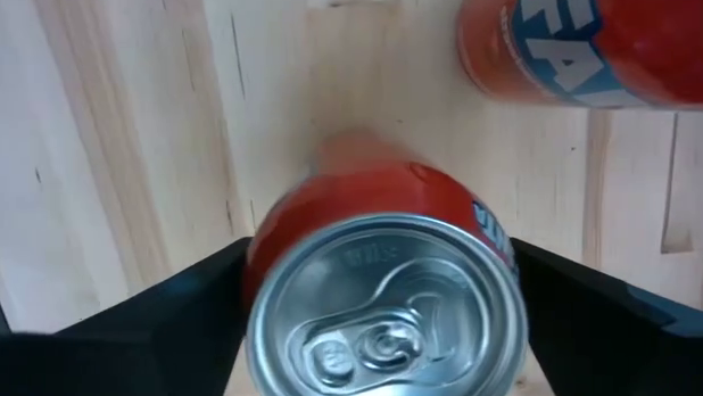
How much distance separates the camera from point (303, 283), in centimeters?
Relative to the camera, point (303, 283) sits at a depth of 6.9 cm.
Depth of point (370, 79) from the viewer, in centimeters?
Seen from the camera, point (370, 79) lies at a depth of 17.6 cm.
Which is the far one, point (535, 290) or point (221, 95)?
Seen from the camera, of point (535, 290) and point (221, 95) the further one is point (221, 95).
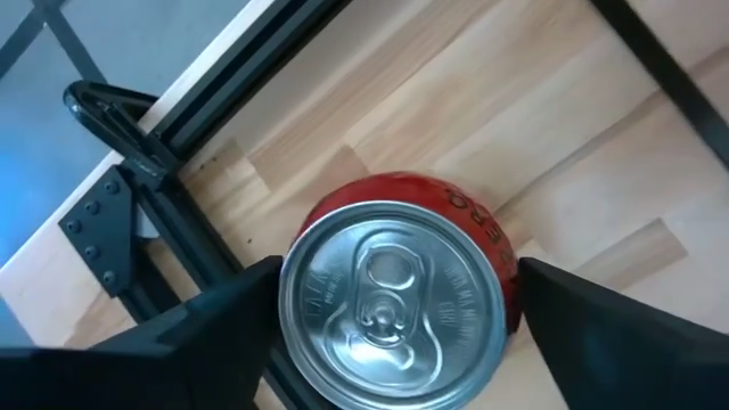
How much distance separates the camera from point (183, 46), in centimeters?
Relative to the camera, point (183, 46) sits at a depth of 108.5 cm.
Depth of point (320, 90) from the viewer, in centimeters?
Seen from the camera, point (320, 90) lies at a depth of 20.1 cm.
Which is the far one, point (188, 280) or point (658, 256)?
Seen from the camera, of point (188, 280) and point (658, 256) the further one is point (188, 280).
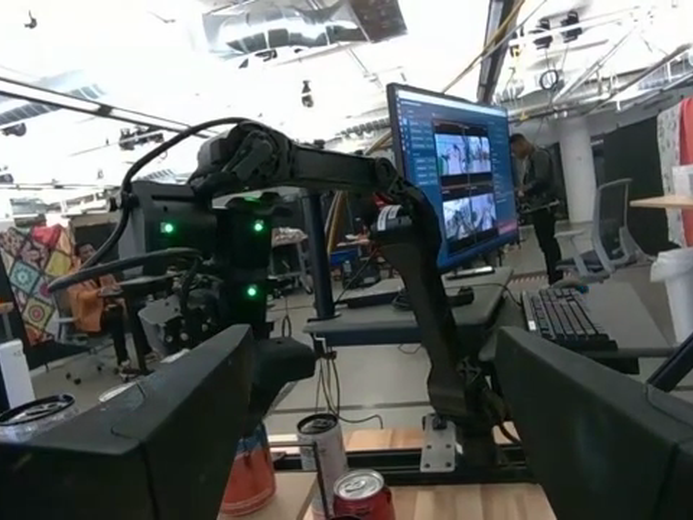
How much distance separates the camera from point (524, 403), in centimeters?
Relative to the camera, point (524, 403) sits at a depth of 9.3 cm.
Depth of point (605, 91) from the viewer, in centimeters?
Seen from the camera, point (605, 91) lies at a depth of 477.7 cm.
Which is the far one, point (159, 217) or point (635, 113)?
Seen from the camera, of point (159, 217) and point (635, 113) the further one is point (635, 113).
